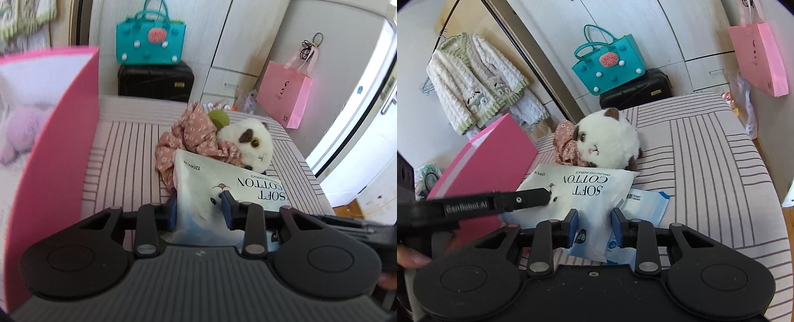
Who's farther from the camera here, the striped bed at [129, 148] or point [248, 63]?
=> Point [248, 63]
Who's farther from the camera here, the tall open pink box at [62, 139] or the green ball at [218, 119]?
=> The green ball
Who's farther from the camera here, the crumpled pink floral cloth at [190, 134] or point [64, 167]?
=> The crumpled pink floral cloth at [190, 134]
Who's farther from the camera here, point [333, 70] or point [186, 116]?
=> Point [333, 70]
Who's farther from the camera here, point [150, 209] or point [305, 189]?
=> Point [305, 189]
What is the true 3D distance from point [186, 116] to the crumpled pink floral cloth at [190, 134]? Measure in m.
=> 0.023 m
